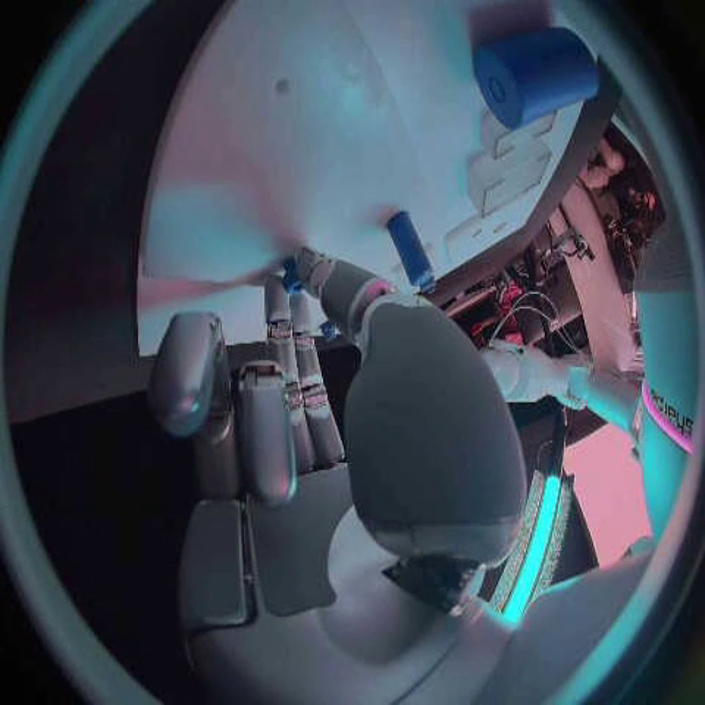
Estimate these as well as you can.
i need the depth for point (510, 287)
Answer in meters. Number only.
1.053
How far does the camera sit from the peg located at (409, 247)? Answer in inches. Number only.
4.5
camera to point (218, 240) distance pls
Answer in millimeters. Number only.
77
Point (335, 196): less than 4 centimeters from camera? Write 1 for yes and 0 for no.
0
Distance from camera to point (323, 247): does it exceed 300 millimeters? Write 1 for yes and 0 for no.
0
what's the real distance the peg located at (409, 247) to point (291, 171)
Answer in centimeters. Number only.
7.7
